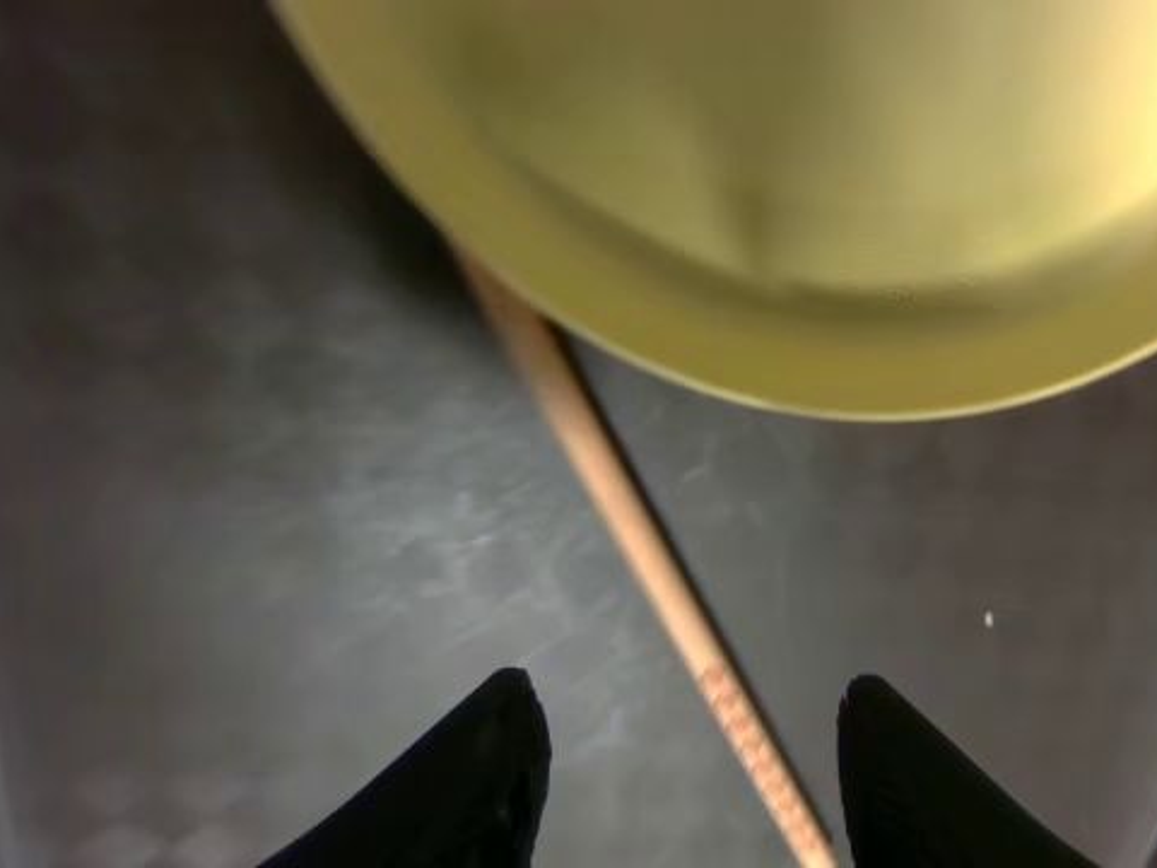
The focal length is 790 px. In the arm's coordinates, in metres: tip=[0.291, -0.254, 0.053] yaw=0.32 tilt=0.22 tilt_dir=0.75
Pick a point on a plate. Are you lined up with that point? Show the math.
Plate: pixel (890, 208)
Spot straight below the gripper: (625, 508)
Gap right in the image ≈ 0.046 m
Gap up in the image ≈ 0.054 m
Image right, in the arm's axes = (cos(yaw), sin(yaw)) = (cos(0.32), sin(0.32)) = (0.949, 0.315)
Image up, in the arm's axes = (-sin(yaw), cos(yaw)) = (-0.315, 0.949)
Move = gap right × image right + gap up × image up = 0.046 × (0.949, 0.315) + 0.054 × (-0.315, 0.949) = (0.027, 0.066) m
New position = tip + move = (0.291, -0.254) + (0.027, 0.066) = (0.318, -0.188) m
Distance to move = √(0.027² + 0.066²) = 0.071 m
Lined up (within 0.02 m)? 0.071 ≥ 0.02, so no
